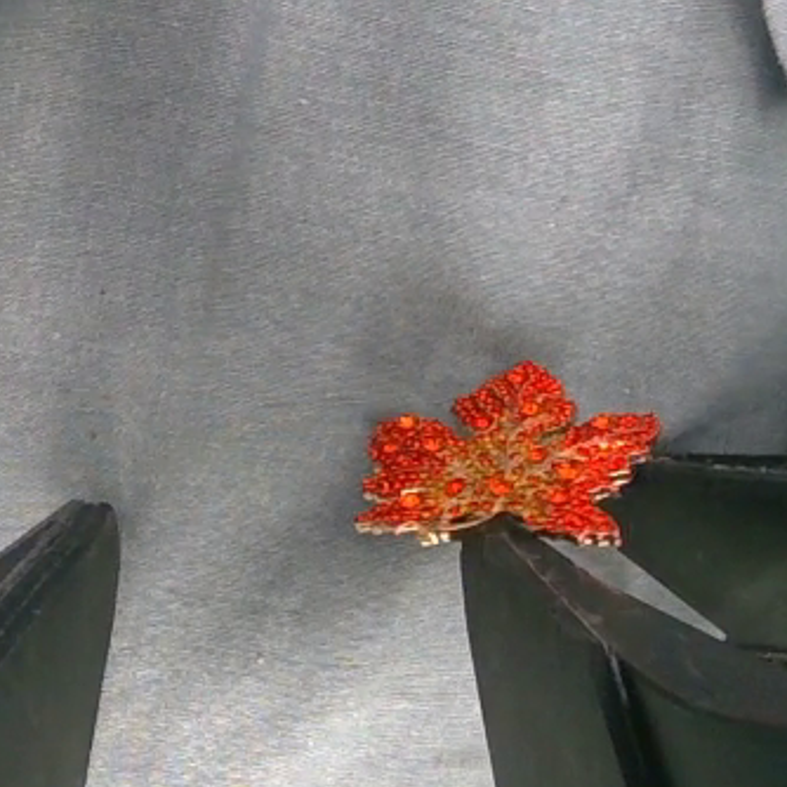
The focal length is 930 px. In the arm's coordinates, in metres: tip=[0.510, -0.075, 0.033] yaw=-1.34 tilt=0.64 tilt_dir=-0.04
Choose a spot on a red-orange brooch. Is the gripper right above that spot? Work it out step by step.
Red-orange brooch: at (507, 460)
Where the gripper would land: (279, 508)
Error right in the image ≈ 0.035 m
Error up in the image ≈ 0.010 m
Image right, in the arm's axes = (cos(yaw), sin(yaw)) = (cos(-1.34), sin(-1.34)) = (0.229, -0.973)
Image up, in the arm's axes = (-sin(yaw), cos(yaw)) = (0.973, 0.229)
Move = error right * image right + error up * image up = 0.035 * (0.229, -0.973) + 0.010 * (0.973, 0.229) = (0.018, -0.032) m
Goal = tip + move = (0.510, -0.075) + (0.018, -0.032) = (0.528, -0.107) m
Length of the move = sqrt(0.018^2 + (-0.032)^2) = 0.037 m
Lined up (within 0.02 m)? 0.037 >= 0.02, so no
